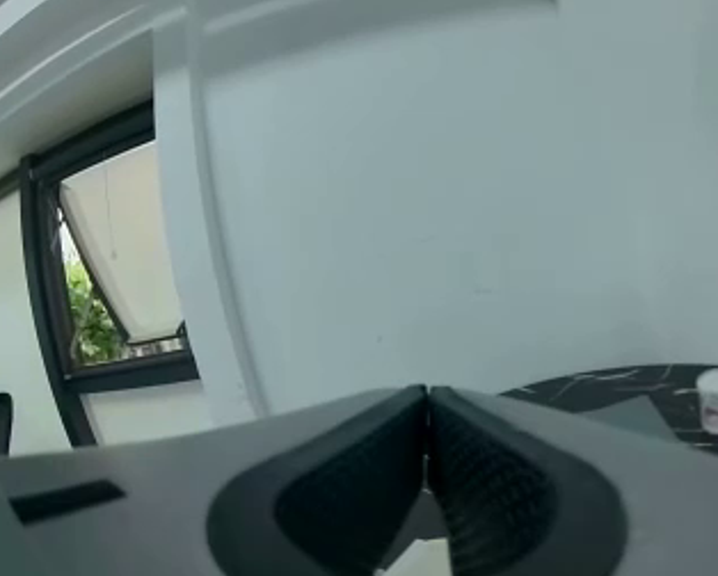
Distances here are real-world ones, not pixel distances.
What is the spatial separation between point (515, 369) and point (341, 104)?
72.1cm

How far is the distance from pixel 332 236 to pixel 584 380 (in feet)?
2.026

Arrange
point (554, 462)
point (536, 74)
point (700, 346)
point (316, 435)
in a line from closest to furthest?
point (554, 462)
point (316, 435)
point (700, 346)
point (536, 74)

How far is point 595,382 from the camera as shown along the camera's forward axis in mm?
595

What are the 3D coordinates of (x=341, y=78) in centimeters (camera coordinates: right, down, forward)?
(-5.6, -47.7, 70.8)

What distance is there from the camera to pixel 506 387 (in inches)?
28.83

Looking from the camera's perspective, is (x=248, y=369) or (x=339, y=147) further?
(x=248, y=369)

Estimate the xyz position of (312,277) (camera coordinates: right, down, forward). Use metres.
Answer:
(-0.102, -0.021, 0.767)

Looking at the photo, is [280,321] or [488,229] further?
[280,321]

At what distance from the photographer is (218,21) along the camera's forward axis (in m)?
0.738

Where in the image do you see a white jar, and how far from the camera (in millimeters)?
(716, 401), 304 millimeters

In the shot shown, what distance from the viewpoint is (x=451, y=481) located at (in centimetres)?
10.2

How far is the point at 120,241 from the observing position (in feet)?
4.455

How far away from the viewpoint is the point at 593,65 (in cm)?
56.3

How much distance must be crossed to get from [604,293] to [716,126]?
446mm

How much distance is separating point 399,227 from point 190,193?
476mm

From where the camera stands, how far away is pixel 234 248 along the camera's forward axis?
30.96 inches

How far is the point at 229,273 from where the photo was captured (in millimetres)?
791
